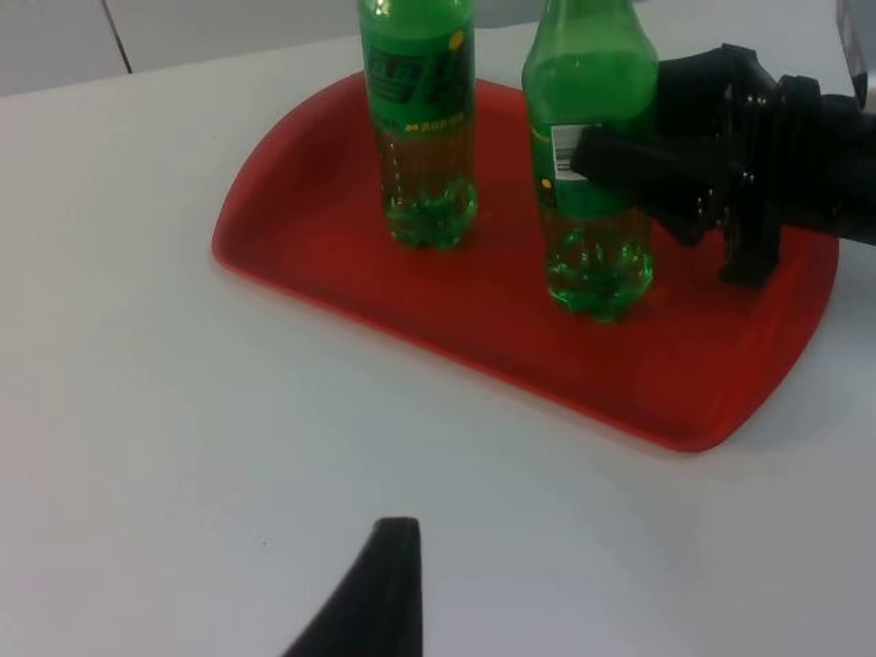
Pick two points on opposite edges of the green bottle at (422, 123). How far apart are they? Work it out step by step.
True size ≈ 5.8 cm
Edge pixels: (374, 125), (473, 122)
Size in pixels = √((473 - 374)² + (125 - 122)²) = 99 px
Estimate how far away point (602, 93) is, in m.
0.392
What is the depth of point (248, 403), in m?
0.484
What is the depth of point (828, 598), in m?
0.400
